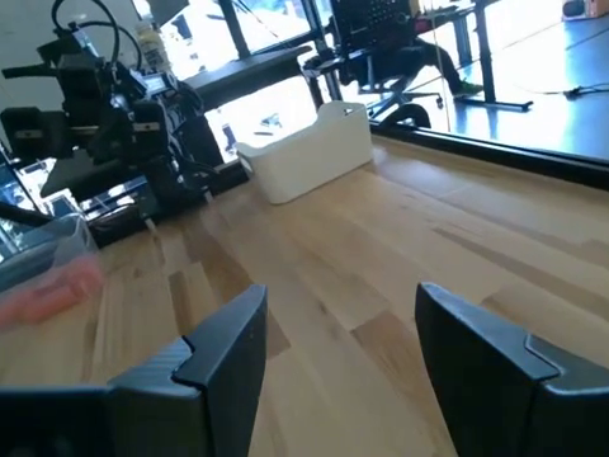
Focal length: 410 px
What's the camera depth reading for the red-orange blocks at <45, 295> (centimetres)? Round it.
Looks like 52 centimeters.
Find the depth of the point at <594, 302>. I need it in centimetres. Round it.
About 28 centimeters from the camera.
Give me the range from the camera to the point at <306, 205>. I need it in centimetres. Round it.
Depth: 58 centimeters.
is the point at <9, 284> more distant from the lens than the point at <291, 300>
True or false?
true
